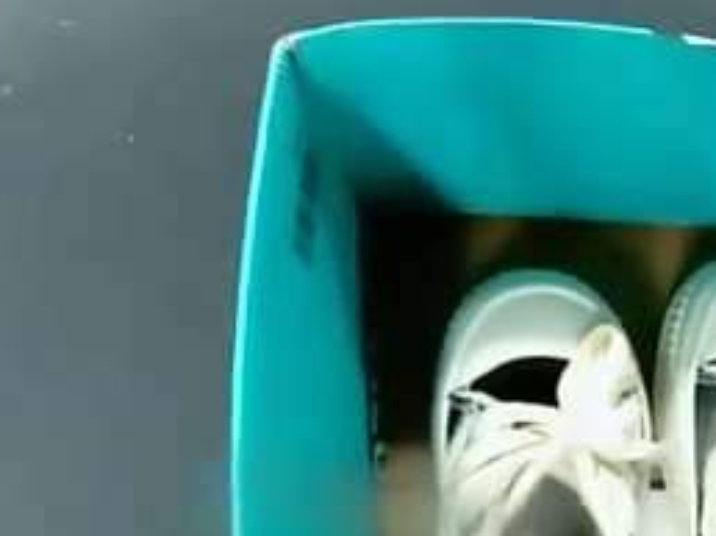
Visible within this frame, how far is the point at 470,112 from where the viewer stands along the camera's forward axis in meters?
0.201

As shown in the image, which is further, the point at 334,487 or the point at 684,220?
the point at 684,220

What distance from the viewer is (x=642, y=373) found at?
0.258m

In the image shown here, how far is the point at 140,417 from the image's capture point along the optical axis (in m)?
0.306

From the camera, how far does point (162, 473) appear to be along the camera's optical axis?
295 millimetres

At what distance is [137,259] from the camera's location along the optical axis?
33.3cm

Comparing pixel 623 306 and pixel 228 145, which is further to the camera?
pixel 228 145

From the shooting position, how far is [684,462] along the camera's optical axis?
8.45 inches

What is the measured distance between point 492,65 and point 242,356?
0.113 m

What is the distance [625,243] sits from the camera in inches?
10.96

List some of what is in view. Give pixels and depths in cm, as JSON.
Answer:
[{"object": "shoebox", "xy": [281, 387], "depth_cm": 16.2}]

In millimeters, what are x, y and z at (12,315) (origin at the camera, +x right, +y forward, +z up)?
(-231, 342, -15)

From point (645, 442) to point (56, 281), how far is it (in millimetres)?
339

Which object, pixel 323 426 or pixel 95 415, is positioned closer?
pixel 323 426

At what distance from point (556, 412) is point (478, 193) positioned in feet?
0.364

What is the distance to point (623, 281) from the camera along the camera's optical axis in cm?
27.3

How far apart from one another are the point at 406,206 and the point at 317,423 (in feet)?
0.424

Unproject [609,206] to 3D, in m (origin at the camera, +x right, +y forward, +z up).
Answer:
(0.119, 0.267, 0.034)
